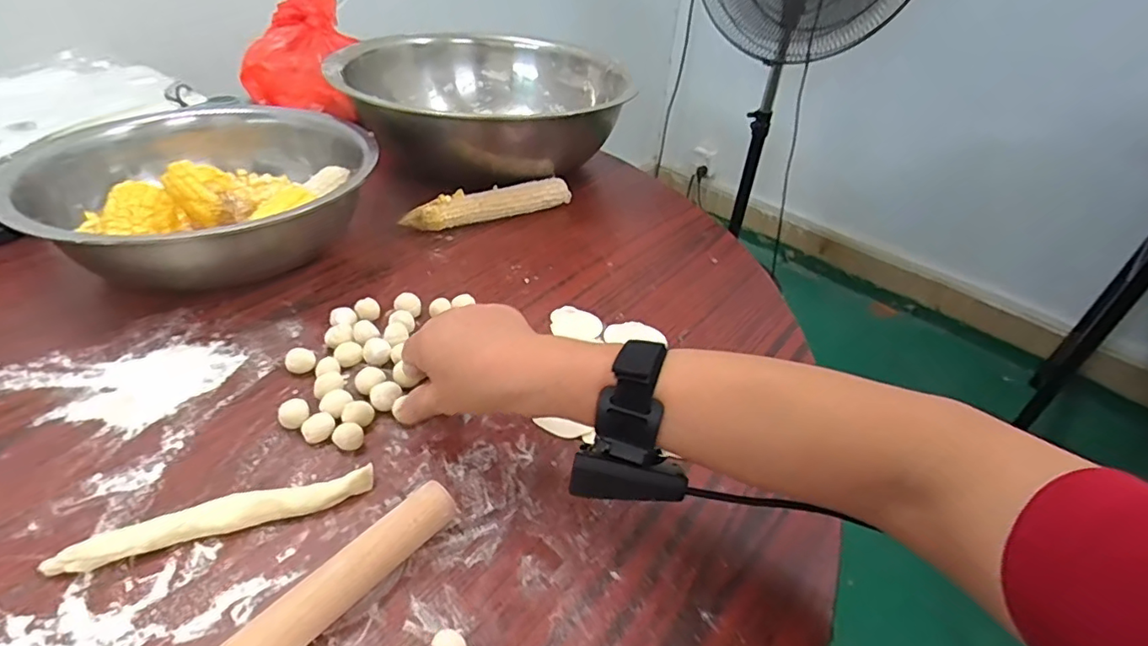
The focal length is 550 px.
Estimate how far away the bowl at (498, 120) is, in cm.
79.3
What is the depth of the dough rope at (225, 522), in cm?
34.0
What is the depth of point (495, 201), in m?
0.648
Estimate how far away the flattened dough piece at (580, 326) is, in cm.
52.3
